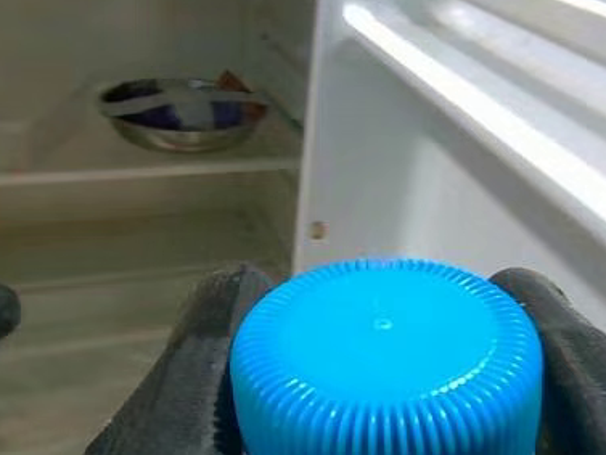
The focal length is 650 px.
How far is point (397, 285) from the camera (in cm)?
7.5
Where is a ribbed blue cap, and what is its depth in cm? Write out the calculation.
Location: (388, 375)
Edge pixels: (237, 408), (539, 408)
Apparent span = 539 - 237 = 302 px
Real span ≈ 3.0 cm
Depth = focal length × real span / apparent span = 650 × 3.0 / 302 = 6.5 cm
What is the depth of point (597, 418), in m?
0.06
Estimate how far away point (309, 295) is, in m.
0.07
